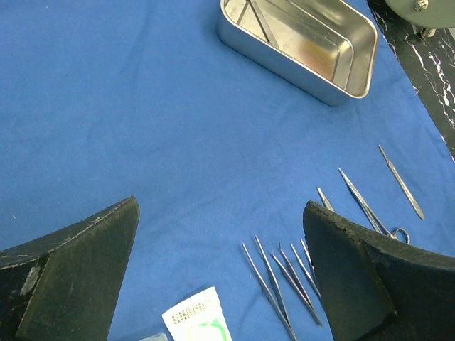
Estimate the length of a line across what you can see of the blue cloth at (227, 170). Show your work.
True size ≈ 34.6 cm
Endpoints: (227, 47), (227, 324)
Size in the image = 324 − 47 = 277 px
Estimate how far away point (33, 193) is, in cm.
26.4
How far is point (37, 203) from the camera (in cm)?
26.3
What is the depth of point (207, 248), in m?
0.309
